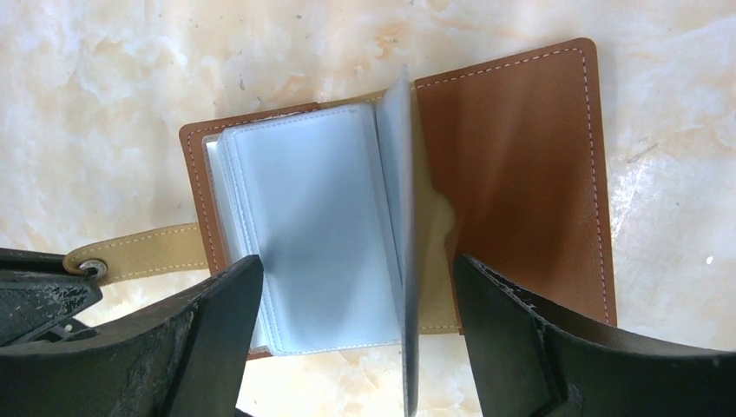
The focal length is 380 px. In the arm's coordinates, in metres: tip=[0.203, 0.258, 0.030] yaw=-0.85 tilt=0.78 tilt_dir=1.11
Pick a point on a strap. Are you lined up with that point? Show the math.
Strap: pixel (160, 251)
Spot straight below the gripper: (358, 262)
Offset right in the picture ≈ -0.083 m
Offset up in the picture ≈ 0.001 m
Picture right, in the arm's axes = (cos(yaw), sin(yaw)) = (cos(-0.85), sin(-0.85)) = (0.660, -0.751)
Picture up, in the arm's axes = (-sin(yaw), cos(yaw)) = (0.751, 0.660)
Move = offset right × picture right + offset up × picture up = -0.083 × (0.660, -0.751) + 0.001 × (0.751, 0.660) = (-0.054, 0.063) m
New position = tip + move = (0.203, 0.258) + (-0.054, 0.063) = (0.149, 0.321) m
Length of the move = √((-0.054)² + 0.063²) = 0.083 m
Lined up (within 0.02 m)? 0.083 ≥ 0.02, so no
